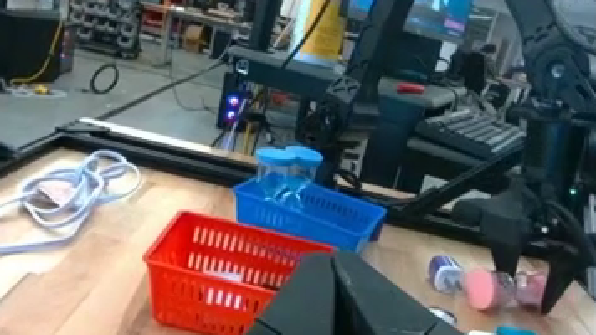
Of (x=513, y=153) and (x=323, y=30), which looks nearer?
(x=513, y=153)

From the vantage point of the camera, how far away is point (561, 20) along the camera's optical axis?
1.784ft

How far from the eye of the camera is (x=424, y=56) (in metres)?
1.31

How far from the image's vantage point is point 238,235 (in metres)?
0.49

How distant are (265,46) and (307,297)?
45.23 inches

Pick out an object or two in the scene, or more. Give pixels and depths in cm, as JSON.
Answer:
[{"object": "pink sand timer", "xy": [484, 292], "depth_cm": 56.6}]

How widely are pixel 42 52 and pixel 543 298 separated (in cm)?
441.8

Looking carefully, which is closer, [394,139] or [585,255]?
[585,255]

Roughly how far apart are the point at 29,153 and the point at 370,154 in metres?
0.63

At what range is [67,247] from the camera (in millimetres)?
493

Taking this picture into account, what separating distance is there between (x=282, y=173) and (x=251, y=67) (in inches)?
23.42

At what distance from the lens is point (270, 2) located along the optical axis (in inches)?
46.33

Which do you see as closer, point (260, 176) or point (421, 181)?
point (260, 176)

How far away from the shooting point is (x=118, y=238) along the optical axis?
53.0cm

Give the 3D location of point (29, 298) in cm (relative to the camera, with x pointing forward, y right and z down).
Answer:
(40.3, -20.5, 10.0)

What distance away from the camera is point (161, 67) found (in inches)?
210.61

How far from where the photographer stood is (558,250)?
1.826ft

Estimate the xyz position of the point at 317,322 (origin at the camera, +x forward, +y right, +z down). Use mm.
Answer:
(73, 3, 21)
